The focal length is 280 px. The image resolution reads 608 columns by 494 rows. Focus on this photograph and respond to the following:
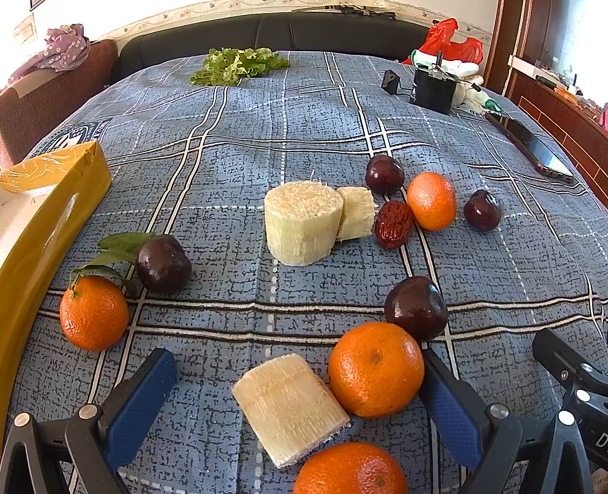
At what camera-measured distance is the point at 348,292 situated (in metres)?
0.130

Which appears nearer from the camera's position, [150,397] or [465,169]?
[150,397]

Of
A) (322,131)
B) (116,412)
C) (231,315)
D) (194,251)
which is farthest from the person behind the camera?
(322,131)

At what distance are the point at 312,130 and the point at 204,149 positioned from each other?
94 mm

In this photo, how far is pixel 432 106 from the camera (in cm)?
28.9

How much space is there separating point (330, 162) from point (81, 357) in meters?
0.204

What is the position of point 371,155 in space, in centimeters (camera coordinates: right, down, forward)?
(5.4, -7.3, 21.0)

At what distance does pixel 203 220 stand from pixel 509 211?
0.685 ft

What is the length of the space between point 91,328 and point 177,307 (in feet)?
0.144

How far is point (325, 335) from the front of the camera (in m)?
0.116

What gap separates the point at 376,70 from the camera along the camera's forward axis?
1.349 feet

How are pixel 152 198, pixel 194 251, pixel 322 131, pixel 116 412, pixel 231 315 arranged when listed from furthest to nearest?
pixel 322 131 > pixel 152 198 > pixel 194 251 > pixel 231 315 > pixel 116 412

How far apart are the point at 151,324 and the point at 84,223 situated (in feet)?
0.365

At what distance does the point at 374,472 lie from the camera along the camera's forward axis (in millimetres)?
58

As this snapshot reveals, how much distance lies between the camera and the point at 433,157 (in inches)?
7.55

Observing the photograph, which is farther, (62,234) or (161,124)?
(161,124)

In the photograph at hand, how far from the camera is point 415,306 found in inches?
4.12

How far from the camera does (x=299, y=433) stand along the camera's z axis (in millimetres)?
67

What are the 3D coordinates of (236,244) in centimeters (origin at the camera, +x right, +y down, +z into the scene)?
(-3.6, -0.2, 14.8)

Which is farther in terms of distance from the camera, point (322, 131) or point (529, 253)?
point (322, 131)

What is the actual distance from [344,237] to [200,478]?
0.420ft

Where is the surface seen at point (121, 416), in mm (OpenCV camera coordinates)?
(-54, 49, 57)

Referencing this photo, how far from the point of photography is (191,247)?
146mm
